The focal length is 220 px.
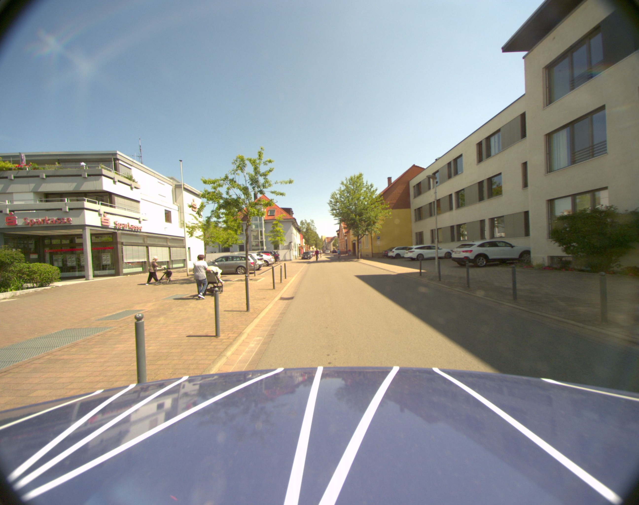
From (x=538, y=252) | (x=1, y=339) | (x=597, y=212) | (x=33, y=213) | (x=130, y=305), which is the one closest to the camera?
(x=1, y=339)

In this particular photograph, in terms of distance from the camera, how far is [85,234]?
13.9 metres

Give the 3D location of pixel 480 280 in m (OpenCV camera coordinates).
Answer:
(6.85, 1.10, 9.61)

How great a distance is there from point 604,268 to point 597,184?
11.7ft

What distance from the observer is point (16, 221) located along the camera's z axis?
44.4 feet

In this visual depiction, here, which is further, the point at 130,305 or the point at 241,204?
the point at 241,204

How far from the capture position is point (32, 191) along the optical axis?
50.5 ft

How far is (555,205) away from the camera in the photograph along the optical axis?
36.8 ft

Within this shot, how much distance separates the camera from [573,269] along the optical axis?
9.70 meters

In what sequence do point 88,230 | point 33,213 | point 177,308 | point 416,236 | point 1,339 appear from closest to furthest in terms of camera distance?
1. point 1,339
2. point 177,308
3. point 88,230
4. point 33,213
5. point 416,236

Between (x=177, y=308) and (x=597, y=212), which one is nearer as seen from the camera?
(x=177, y=308)

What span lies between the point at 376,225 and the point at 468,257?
16.5 m

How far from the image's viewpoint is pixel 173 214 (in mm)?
24094

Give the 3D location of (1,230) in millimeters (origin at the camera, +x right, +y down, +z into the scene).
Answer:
(-19355, -1483, 13614)

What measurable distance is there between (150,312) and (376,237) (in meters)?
29.7

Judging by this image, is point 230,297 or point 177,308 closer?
point 177,308

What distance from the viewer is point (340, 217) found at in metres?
29.9

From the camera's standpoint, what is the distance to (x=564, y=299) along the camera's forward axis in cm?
603

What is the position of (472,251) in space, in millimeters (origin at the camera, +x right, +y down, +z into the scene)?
(8844, -223, 13096)

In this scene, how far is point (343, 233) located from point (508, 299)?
55.9 m

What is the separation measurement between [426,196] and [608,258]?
2160 cm

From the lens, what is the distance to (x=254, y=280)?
1346cm

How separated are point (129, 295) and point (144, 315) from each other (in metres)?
4.66
